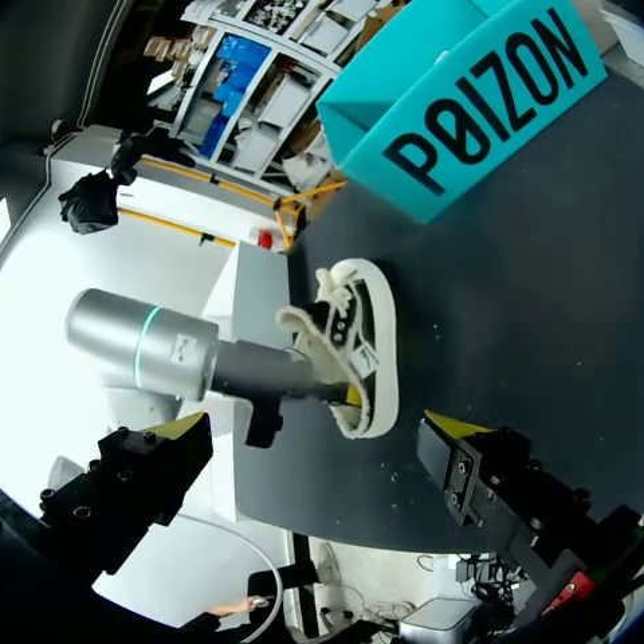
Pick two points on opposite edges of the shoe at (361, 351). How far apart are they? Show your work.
Real span ≈ 22.0 cm
Opposite edges: (316, 274), (397, 413)
Apparent span = √((397 - 316)² + (413 - 274)²) = 161 px
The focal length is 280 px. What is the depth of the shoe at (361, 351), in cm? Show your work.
Distance = focal length × real span / apparent span = 280 × 22.0 / 161 = 38.3 cm
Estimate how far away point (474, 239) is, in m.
0.289
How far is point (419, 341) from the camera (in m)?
0.334
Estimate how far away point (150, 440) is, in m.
0.071
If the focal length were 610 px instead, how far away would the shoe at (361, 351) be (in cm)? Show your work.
Distance = focal length × real span / apparent span = 610 × 22.0 / 161 = 83.4 cm
